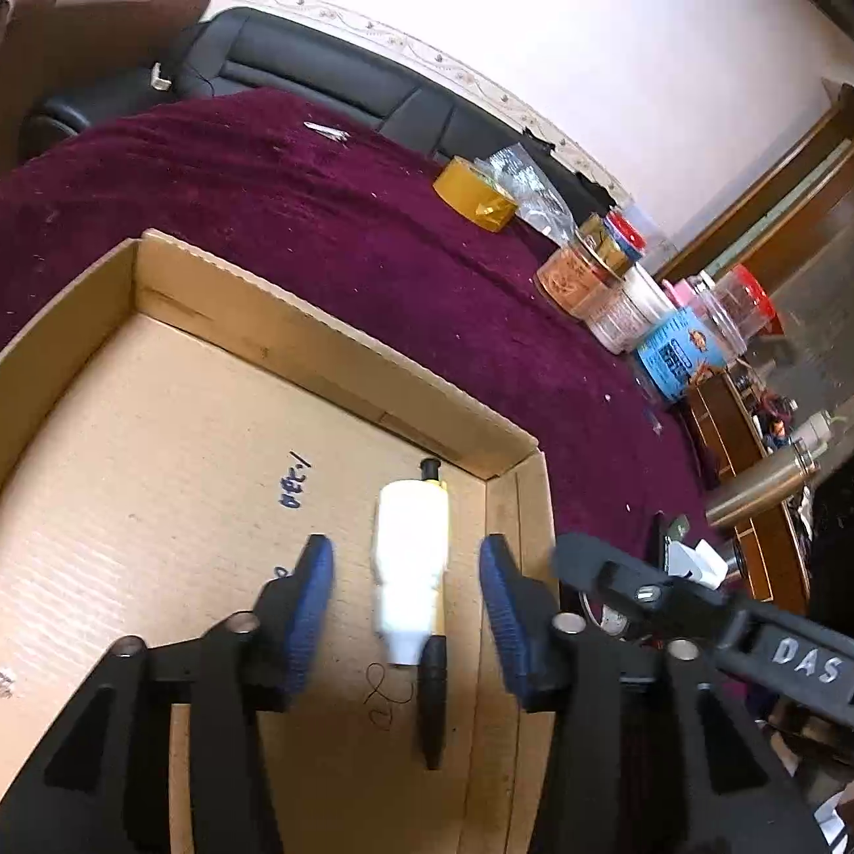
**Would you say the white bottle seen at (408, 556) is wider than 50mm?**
no

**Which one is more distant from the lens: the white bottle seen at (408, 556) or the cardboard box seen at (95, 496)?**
I'd go with the white bottle.

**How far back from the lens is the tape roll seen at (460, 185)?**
That's 41cm.

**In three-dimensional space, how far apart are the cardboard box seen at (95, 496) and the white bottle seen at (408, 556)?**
About 11cm, straight-line.

